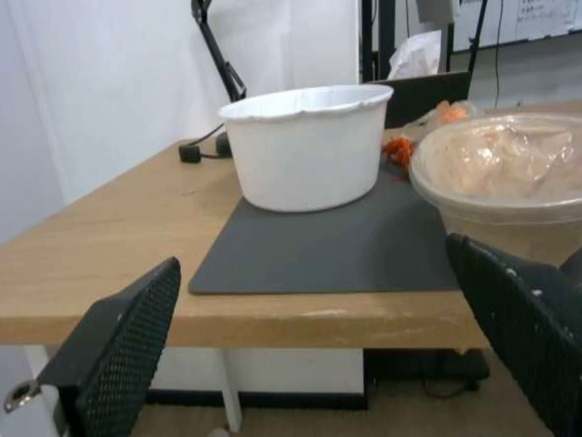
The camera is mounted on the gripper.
(1) Which one is deeper in the image, pixel (67, 73) or the beige round plate at (515, 166)?
Solution: pixel (67, 73)
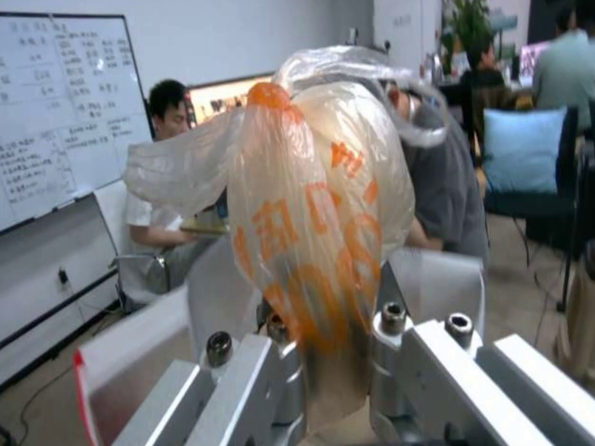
(2) Which one is deeper in the image, pixel (518, 211) or pixel (233, 69)?
Solution: pixel (233, 69)
